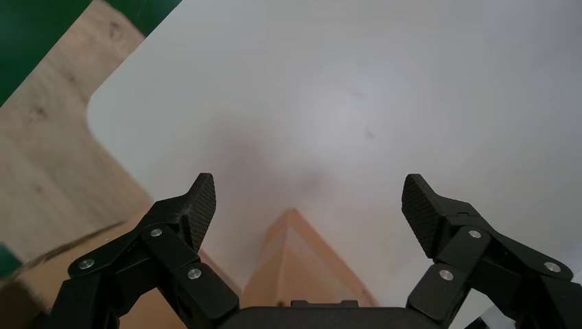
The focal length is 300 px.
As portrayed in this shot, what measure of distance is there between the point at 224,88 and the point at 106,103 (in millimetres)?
152

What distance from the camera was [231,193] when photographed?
41.0cm

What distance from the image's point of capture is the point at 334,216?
1.368 feet

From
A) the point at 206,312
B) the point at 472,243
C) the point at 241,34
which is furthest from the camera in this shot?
the point at 241,34

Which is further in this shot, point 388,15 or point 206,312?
point 388,15

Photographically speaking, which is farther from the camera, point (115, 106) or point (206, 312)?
point (115, 106)

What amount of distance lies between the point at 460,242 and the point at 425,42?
355 millimetres

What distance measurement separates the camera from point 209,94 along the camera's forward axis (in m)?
0.38

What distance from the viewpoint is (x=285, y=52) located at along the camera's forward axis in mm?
378

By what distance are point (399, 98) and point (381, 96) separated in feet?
0.07

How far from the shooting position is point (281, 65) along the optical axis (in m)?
0.38

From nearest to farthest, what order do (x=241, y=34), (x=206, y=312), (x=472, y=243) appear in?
1. (x=206, y=312)
2. (x=472, y=243)
3. (x=241, y=34)

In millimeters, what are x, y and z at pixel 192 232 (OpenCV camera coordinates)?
(-41, 27, 123)

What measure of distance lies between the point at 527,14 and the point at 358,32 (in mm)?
214

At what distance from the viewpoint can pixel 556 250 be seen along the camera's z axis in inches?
16.57

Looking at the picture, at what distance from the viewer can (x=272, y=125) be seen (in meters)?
0.40

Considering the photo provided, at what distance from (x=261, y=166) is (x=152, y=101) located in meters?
0.16

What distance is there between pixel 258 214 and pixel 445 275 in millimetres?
345

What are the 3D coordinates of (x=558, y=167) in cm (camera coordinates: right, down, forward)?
(36.6, -0.1, 40.6)

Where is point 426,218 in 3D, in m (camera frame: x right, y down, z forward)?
(0.060, 0.022, 0.132)

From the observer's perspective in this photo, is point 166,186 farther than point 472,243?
Yes

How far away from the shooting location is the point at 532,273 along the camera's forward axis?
9.1 cm

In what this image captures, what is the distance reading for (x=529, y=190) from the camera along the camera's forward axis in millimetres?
411
